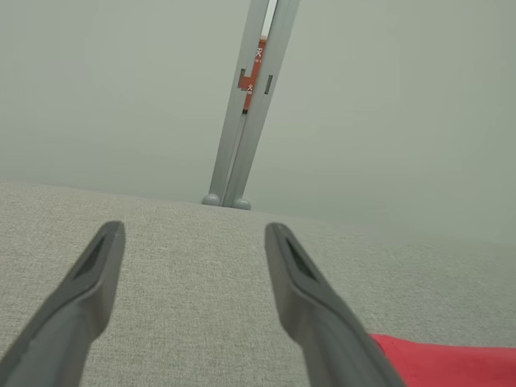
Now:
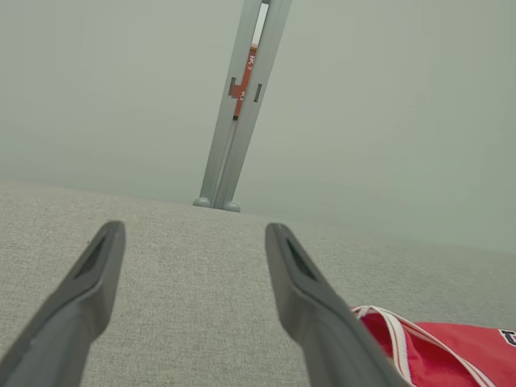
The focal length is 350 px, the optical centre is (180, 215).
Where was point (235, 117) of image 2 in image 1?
[244, 111]
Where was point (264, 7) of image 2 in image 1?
out of view
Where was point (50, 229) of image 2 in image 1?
[54, 233]
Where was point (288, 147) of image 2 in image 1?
[300, 142]
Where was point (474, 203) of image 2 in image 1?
[494, 196]
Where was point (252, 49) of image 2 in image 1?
[261, 41]
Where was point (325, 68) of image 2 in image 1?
[338, 58]
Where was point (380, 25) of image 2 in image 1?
[397, 11]
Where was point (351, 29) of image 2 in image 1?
[366, 17]
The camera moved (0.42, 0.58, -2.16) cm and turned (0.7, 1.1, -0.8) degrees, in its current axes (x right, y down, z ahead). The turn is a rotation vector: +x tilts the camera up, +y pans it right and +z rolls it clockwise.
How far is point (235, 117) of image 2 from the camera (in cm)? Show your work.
Same point in image 1: (244, 111)
Lens distortion: small
Corrected for the turn = (244, 111) rotated by (-0.7, -1.1, 0.8) degrees = (238, 117)
Parallax in x = 238 - 235 = 3 px, too small to triangulate
Estimated depth ~ 71.2 cm
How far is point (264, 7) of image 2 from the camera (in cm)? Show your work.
Same point in image 1: out of view, so can't triangulate
Estimated depth ~ 61.9 cm
